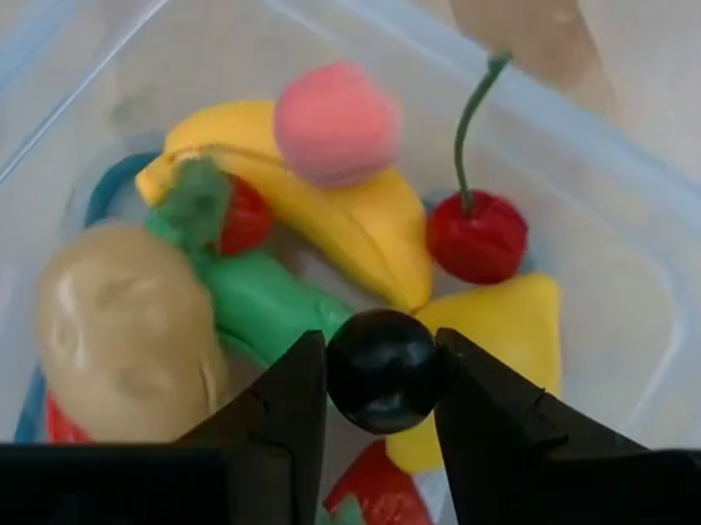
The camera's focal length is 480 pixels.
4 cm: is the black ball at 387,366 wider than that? No
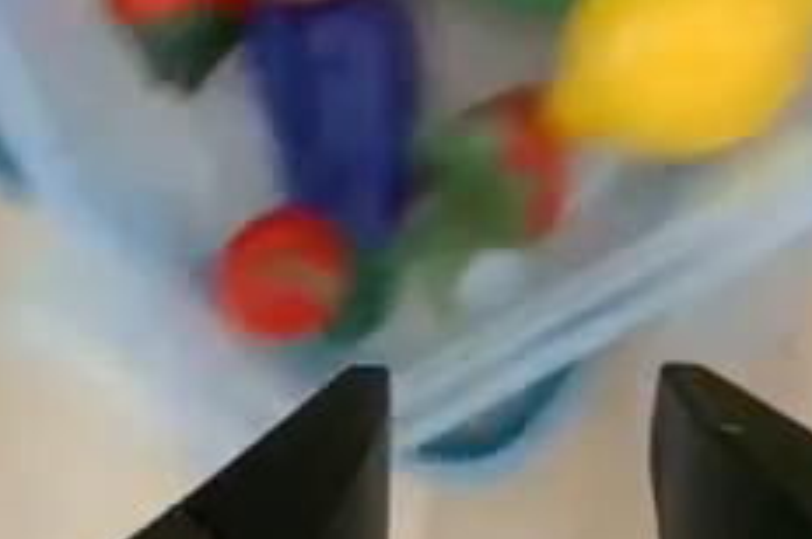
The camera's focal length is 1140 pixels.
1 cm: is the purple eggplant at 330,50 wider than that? Yes
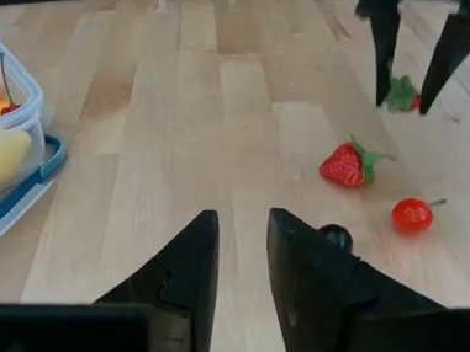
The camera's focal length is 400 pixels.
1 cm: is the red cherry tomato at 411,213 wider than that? Yes
